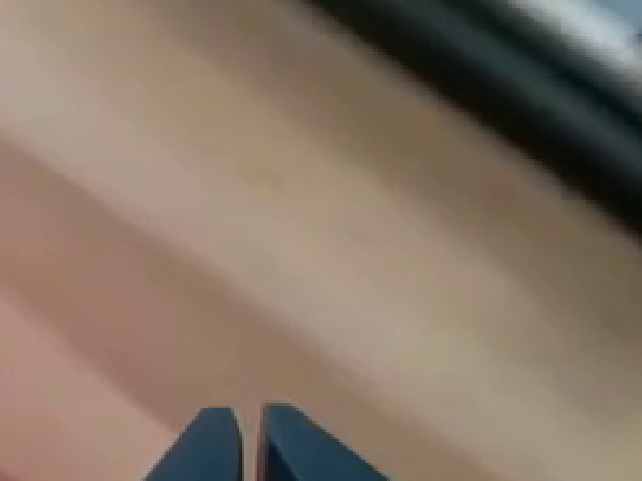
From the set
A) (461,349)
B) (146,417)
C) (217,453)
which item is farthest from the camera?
(461,349)

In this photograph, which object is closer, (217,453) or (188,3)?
(217,453)

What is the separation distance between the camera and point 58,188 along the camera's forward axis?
7.07 inches

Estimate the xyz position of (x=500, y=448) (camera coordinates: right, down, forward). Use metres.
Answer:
(0.037, 0.044, 0.185)

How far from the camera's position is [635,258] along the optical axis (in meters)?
0.205

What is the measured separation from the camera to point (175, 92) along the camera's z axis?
192 mm

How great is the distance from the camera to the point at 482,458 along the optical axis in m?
0.183

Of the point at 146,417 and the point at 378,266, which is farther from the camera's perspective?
the point at 378,266

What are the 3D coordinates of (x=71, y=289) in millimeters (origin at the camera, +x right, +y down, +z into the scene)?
(-53, 10, 174)

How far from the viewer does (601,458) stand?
189mm

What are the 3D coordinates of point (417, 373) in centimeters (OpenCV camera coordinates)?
(2.0, 2.8, 18.6)

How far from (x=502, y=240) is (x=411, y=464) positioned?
54 mm

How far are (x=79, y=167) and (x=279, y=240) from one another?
47mm

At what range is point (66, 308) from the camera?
172mm

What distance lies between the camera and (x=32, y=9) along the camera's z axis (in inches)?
7.51

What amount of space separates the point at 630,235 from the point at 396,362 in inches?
2.43

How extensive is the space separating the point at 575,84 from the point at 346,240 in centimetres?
5.9

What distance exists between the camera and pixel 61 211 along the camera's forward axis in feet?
0.584

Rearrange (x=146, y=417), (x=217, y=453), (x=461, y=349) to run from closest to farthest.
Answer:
(x=217, y=453), (x=146, y=417), (x=461, y=349)

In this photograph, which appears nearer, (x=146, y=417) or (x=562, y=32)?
(x=146, y=417)

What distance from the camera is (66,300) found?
0.173 meters

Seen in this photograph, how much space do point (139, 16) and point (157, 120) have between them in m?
0.026

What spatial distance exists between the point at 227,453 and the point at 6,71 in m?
0.131
